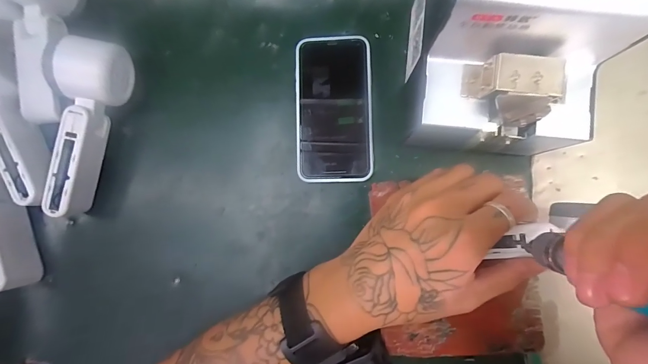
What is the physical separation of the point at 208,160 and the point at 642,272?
0.322 metres

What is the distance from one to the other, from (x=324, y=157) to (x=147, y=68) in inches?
8.08

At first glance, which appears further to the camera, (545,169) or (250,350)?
(545,169)

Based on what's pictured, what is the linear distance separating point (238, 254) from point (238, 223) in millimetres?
31

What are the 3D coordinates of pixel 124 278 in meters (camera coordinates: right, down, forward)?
(-0.192, 0.093, 0.309)

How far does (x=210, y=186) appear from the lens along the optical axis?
327 mm

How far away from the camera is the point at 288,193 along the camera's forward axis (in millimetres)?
322

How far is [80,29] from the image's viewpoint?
0.321m

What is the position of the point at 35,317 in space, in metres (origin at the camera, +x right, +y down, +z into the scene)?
(-0.285, 0.133, 0.317)

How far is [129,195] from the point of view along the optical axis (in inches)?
12.97

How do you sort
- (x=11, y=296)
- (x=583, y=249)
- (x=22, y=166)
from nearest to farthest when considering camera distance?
(x=583, y=249) → (x=22, y=166) → (x=11, y=296)

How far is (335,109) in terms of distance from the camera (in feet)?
1.042

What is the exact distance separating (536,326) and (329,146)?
0.758 feet

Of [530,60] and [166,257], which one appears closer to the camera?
[530,60]

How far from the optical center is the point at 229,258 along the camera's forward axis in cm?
31.7

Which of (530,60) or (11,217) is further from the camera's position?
(11,217)

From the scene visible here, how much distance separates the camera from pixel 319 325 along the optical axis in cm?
22.0

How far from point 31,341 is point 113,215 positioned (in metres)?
0.145

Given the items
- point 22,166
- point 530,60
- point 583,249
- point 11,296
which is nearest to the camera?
point 583,249

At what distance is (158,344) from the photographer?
0.313 metres

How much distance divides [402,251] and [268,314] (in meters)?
0.110

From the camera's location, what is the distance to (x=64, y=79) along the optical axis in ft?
0.941

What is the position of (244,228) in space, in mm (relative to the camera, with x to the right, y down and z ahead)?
(-79, 47, 319)
